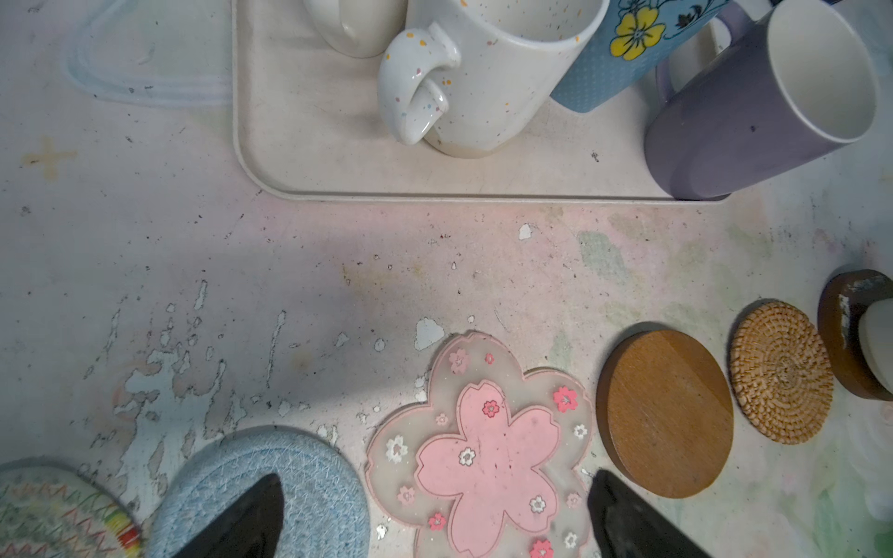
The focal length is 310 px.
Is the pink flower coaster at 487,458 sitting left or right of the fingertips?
The lateral correction needed for the pink flower coaster at 487,458 is to the right.
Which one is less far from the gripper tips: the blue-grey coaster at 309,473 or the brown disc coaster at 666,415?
Measured against the blue-grey coaster at 309,473 and the brown disc coaster at 666,415, the gripper tips sit closer to the blue-grey coaster.
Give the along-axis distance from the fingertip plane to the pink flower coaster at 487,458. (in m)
The pink flower coaster at 487,458 lies ahead of the gripper tips, along the gripper axis, by 0.078 m.
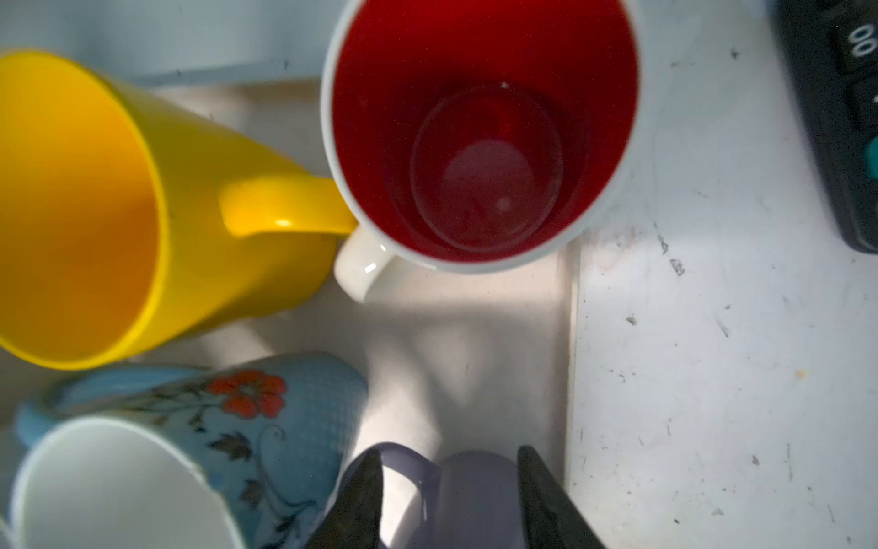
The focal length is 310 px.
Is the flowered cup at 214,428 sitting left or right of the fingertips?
The lateral correction needed for the flowered cup at 214,428 is to the left.
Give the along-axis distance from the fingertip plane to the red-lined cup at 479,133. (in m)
The red-lined cup at 479,133 lies ahead of the gripper tips, along the gripper axis, by 0.106 m.
